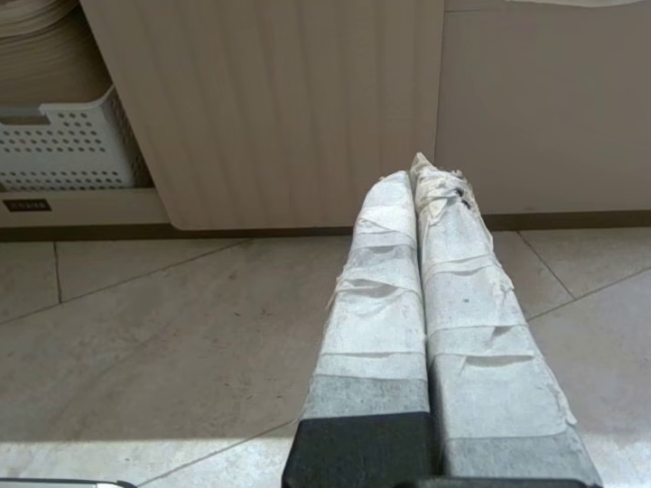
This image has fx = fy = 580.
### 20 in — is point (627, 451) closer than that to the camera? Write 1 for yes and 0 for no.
0

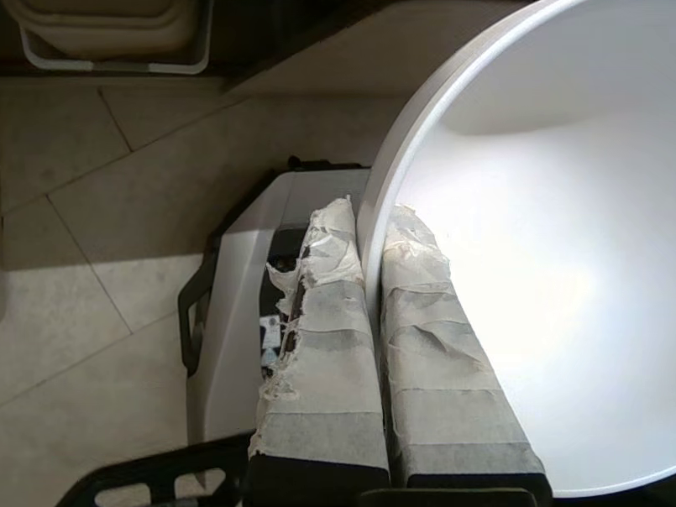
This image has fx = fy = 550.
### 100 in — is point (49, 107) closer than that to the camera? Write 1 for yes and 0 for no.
1

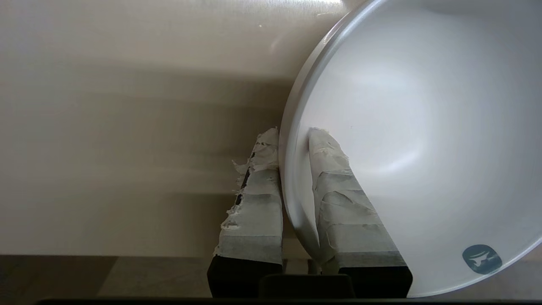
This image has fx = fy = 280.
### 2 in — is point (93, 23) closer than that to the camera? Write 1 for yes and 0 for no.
0

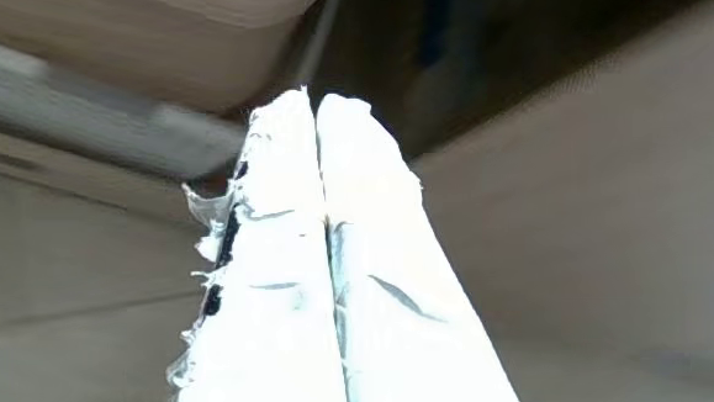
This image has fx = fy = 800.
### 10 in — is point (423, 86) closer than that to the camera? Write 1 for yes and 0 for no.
0

